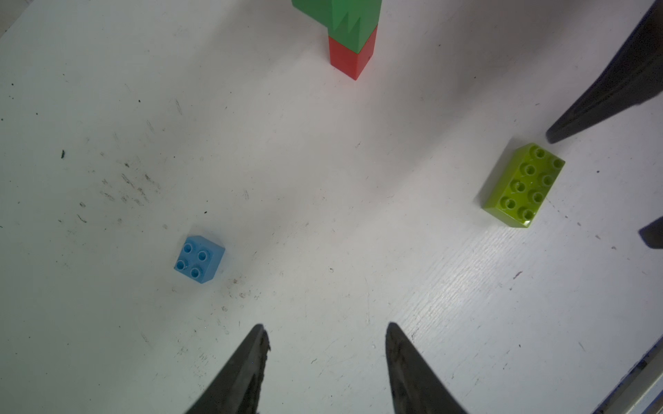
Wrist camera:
**lateral offset of the small blue brick at (199, 258) from the gripper fingers?
A. left by 119 mm
B. right by 119 mm**
A.

**From the tips of the fingers, how far forward along the approach axis is the small blue brick at (199, 258)?
A. 466 mm
B. 224 mm
C. 108 mm
D. 52 mm**
C.

